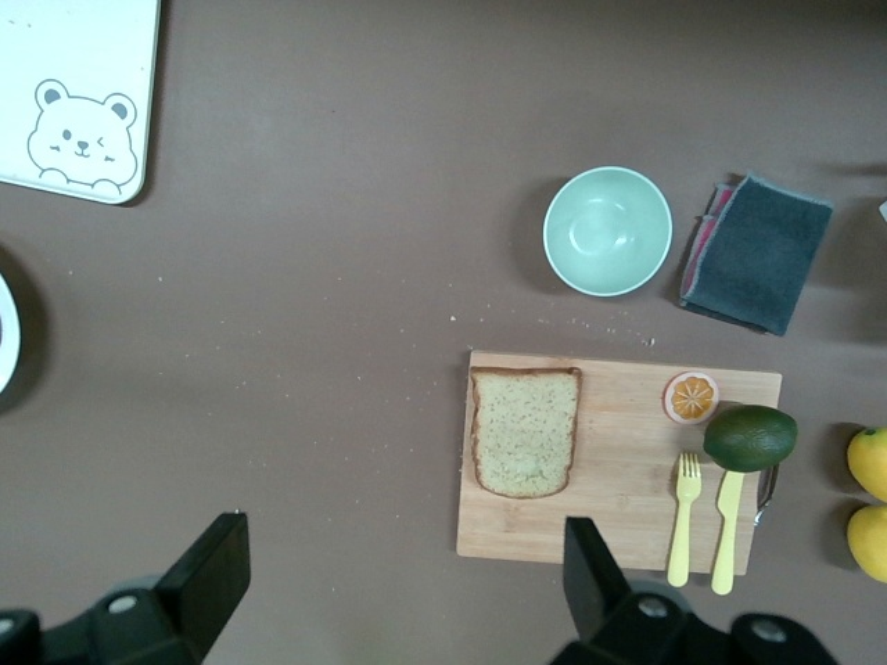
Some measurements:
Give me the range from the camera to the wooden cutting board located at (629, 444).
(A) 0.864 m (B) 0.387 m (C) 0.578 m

C

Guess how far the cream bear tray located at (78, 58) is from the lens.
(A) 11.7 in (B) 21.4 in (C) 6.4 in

B

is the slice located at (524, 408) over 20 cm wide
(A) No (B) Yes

A

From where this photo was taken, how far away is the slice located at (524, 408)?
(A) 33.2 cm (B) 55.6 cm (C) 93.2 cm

B

